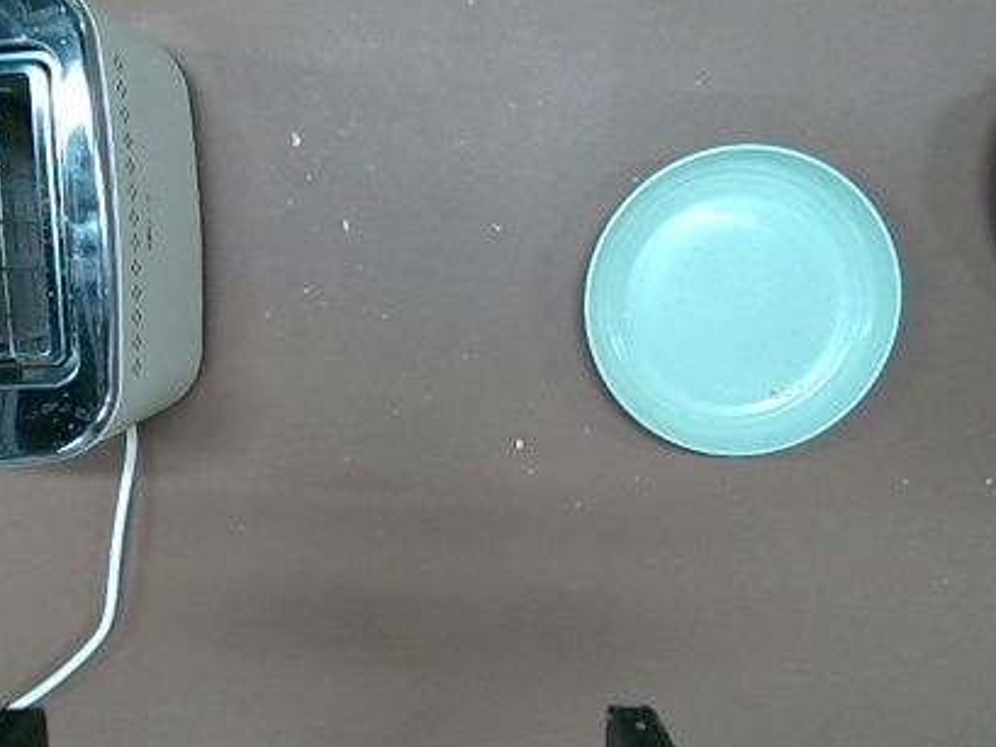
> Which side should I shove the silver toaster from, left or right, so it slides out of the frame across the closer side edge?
right
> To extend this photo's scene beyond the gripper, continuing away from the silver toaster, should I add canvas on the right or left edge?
right
